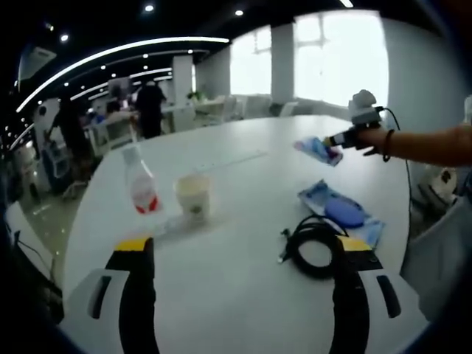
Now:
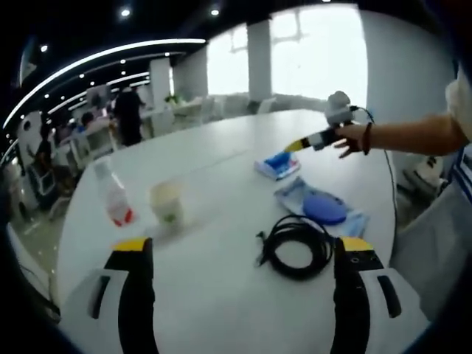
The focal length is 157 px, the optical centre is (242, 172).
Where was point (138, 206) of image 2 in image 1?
[163, 196]
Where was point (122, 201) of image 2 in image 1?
[149, 189]
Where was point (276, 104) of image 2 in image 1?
[299, 108]
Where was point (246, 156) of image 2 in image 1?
[270, 157]
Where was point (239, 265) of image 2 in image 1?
[262, 260]
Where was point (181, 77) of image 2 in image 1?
[203, 75]
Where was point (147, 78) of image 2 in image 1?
[169, 74]
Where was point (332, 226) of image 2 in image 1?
[351, 229]
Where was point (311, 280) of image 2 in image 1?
[329, 280]
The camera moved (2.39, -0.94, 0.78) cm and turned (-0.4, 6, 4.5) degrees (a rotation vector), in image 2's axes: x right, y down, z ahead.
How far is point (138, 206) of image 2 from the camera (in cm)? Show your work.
Same point in image 1: (163, 196)
Lens distortion: too large to triangulate
Depth by eye ~ 33.2 cm
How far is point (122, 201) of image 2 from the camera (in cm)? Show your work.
Same point in image 1: (149, 189)
Lens distortion: too large to triangulate
Depth by eye ~ 19.4 cm
